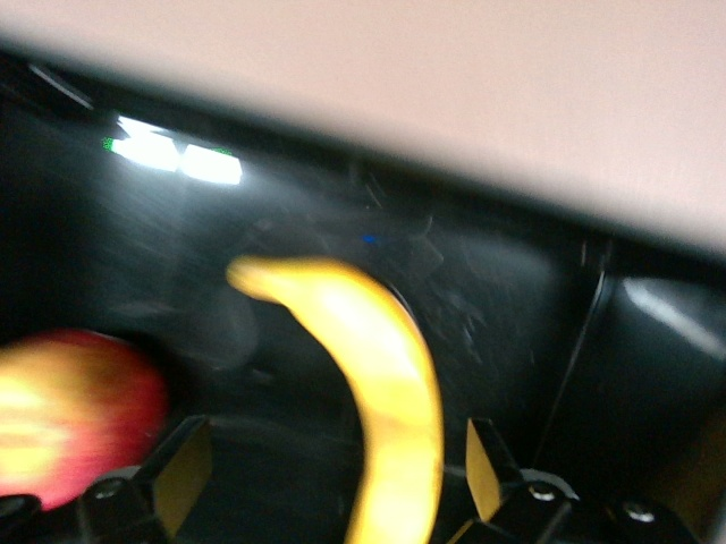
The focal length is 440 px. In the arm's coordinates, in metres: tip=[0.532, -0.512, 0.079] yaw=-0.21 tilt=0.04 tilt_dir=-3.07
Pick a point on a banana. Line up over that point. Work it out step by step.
Banana: pixel (386, 387)
Spot straight below the gripper: (352, 380)
Gap right in the image ≈ 0.019 m
Gap up in the image ≈ 0.009 m
Image right, in the arm's axes = (cos(yaw), sin(yaw)) = (cos(-0.21), sin(-0.21)) = (0.978, -0.208)
Image up, in the arm's axes = (-sin(yaw), cos(yaw)) = (0.208, 0.978)
Move = gap right × image right + gap up × image up = 0.019 × (0.978, -0.208) + 0.009 × (0.208, 0.978) = (0.020, 0.005) m
Target = tip + move = (0.532, -0.512) + (0.020, 0.005) = (0.552, -0.507) m
Distance to move = √(0.020² + 0.005²) = 0.021 m
Lined up before the move (within 0.02 m)? 0.021 ≥ 0.02, so no
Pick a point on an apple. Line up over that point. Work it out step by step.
Apple: pixel (68, 409)
Spot straight below the gripper: (352, 380)
Gap right in the image ≈ -0.109 m
Gap up in the image ≈ 0.011 m (as if seen from straight overhead; perspective puts the point's pixel below the landing spot)
Image right, in the arm's axes = (cos(yaw), sin(yaw)) = (cos(-0.21), sin(-0.21)) = (0.978, -0.208)
Image up, in the arm's axes = (-sin(yaw), cos(yaw)) = (0.208, 0.978)
Move = gap right × image right + gap up × image up = -0.109 × (0.978, -0.208) + 0.011 × (0.208, 0.978) = (-0.104, 0.033) m
Target = tip + move = (0.532, -0.512) + (-0.104, 0.033) = (0.428, -0.479) m
Distance to move = √((-0.104)² + 0.033²) = 0.109 m
Lined up before the move (within 0.02 m)? 0.109 ≥ 0.02, so no
